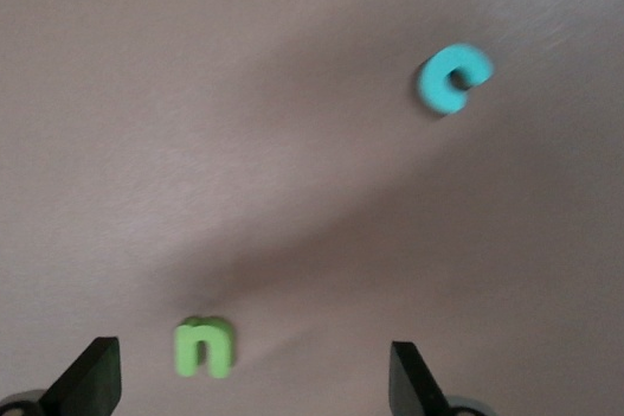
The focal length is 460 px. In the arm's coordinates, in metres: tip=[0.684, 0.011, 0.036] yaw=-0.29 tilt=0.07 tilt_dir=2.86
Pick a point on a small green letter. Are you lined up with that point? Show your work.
Small green letter: at (203, 338)
Going straight down, the gripper lands at: (267, 323)
Offset right in the picture ≈ -0.027 m
Offset up in the picture ≈ -0.004 m
Picture right, in the arm's axes = (cos(yaw), sin(yaw)) = (cos(-0.29), sin(-0.29)) = (0.958, -0.286)
Picture up, in the arm's axes = (-sin(yaw), cos(yaw)) = (0.286, 0.958)
Move = offset right × picture right + offset up × picture up = -0.027 × (0.958, -0.286) + (-0.004) × (0.286, 0.958) = (-0.027, 0.004) m
Target = tip + move = (0.684, 0.011) + (-0.027, 0.004) = (0.657, 0.015) m
Distance to move = √((-0.027)² + 0.004²) = 0.027 m
Lined up (within 0.02 m)? 0.027 ≥ 0.02, so no
